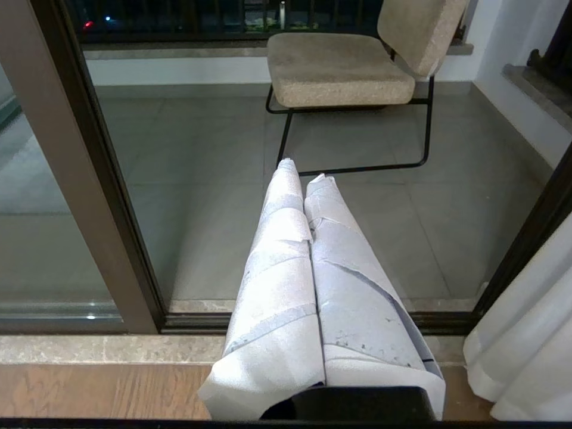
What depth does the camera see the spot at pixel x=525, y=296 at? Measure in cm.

84.3 cm

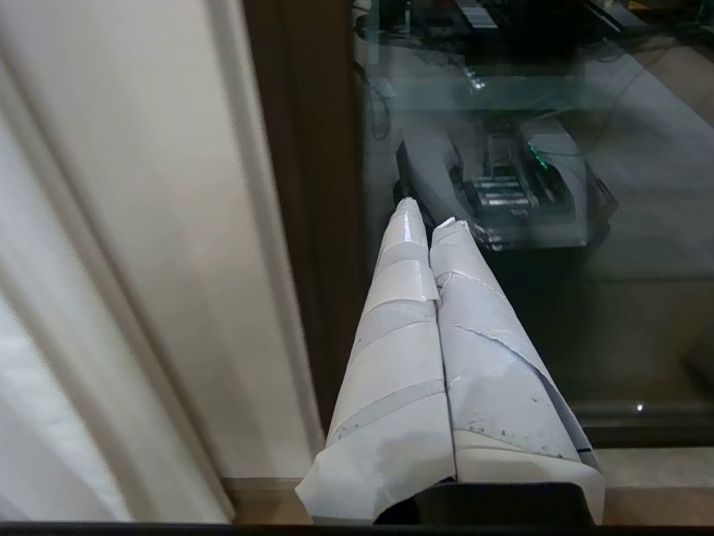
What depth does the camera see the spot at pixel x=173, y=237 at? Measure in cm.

63.8 cm

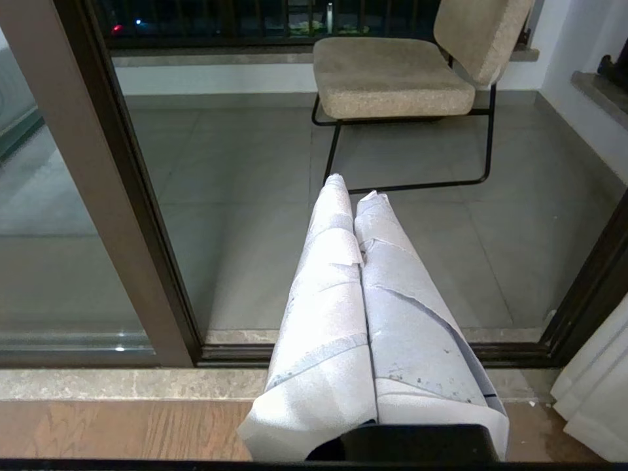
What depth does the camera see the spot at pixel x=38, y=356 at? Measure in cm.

106.5 cm

